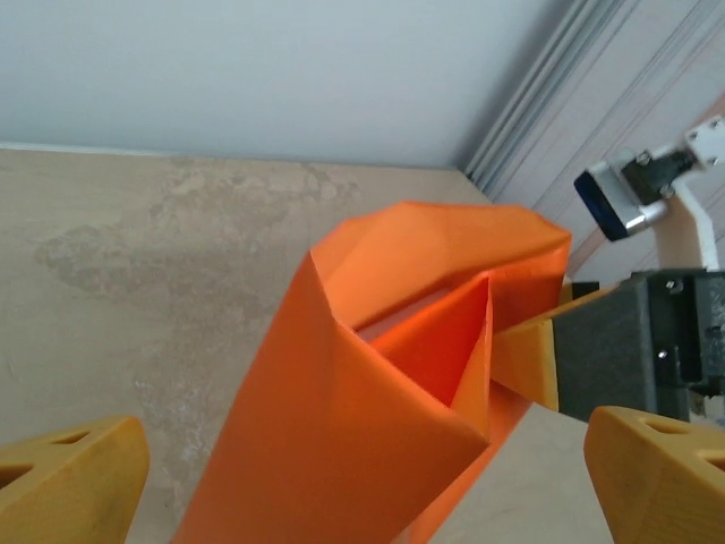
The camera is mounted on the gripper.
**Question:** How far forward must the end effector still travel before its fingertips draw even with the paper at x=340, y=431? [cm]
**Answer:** 1.0 cm

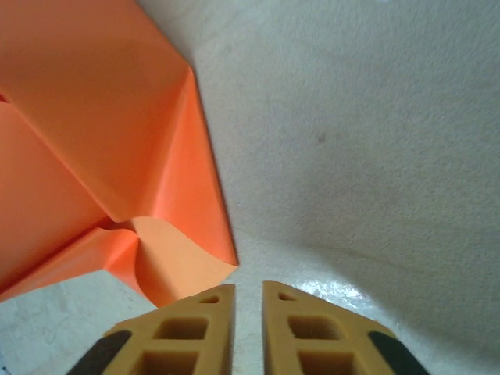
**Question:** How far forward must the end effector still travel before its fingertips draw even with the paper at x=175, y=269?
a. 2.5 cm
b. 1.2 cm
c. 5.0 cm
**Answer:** c.

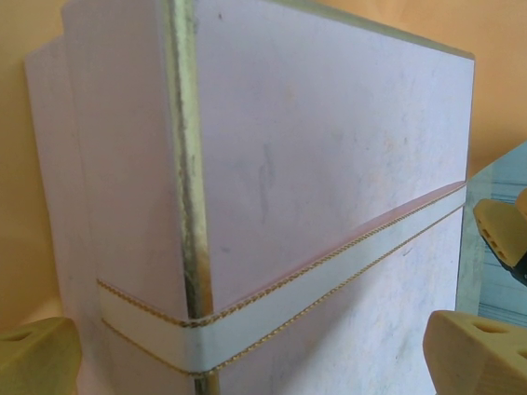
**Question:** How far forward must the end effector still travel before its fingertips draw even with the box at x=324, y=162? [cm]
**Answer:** 1.6 cm

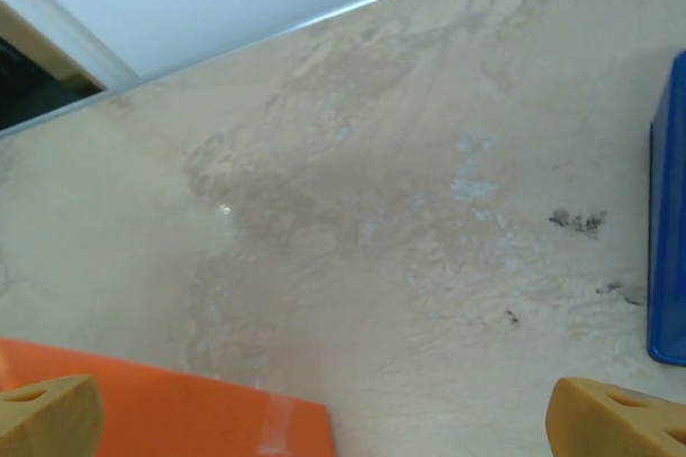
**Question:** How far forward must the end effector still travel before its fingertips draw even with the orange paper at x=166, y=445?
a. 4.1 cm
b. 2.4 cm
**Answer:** a.

